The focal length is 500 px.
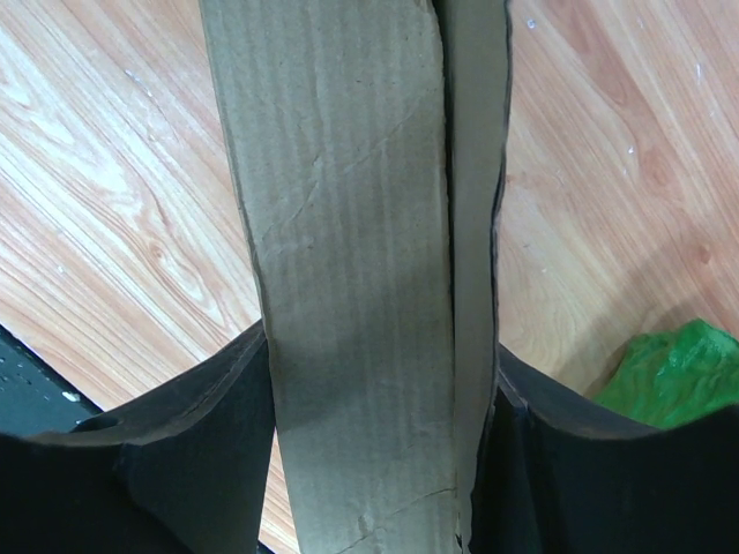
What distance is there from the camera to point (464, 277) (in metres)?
0.114

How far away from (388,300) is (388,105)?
4.5cm

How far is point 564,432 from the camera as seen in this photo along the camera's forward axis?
65 millimetres

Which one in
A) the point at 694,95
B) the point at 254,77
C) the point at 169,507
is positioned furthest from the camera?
the point at 694,95

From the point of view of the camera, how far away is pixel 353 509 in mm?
141

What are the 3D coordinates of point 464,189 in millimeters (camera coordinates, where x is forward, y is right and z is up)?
(106, 20, 19)

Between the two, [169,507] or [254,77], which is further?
[254,77]

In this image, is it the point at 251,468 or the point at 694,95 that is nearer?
the point at 251,468

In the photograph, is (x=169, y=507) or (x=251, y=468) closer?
(x=169, y=507)

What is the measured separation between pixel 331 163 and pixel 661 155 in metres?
0.173

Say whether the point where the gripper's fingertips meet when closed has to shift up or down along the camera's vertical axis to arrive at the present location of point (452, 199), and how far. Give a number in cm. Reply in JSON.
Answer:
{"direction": "up", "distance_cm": 3.5}

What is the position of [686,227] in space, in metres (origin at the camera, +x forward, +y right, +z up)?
(0.224, 0.144, 0.022)

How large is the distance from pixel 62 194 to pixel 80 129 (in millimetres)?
27

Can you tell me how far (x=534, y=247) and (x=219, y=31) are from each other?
16.5 centimetres

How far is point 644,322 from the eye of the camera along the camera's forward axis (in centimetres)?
23.7

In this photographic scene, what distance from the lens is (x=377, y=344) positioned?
12.3cm

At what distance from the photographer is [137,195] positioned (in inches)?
7.93

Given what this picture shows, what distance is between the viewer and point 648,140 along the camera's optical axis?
0.211 m

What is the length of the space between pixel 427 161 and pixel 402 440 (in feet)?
0.239

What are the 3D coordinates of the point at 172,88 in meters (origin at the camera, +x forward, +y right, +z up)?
(0.190, -0.076, 0.073)

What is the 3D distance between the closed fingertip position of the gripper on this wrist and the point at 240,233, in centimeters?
8.4

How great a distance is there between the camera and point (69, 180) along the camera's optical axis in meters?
0.198

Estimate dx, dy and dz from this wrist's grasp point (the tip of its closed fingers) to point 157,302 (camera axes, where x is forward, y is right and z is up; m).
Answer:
(0.066, -0.086, 0.006)

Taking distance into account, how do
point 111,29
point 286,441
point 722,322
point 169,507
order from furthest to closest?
point 722,322 → point 111,29 → point 286,441 → point 169,507

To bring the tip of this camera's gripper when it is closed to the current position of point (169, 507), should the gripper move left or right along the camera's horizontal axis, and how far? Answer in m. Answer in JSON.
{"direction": "left", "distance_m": 0.020}

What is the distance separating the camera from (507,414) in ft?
0.284

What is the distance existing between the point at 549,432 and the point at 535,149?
16.6 centimetres
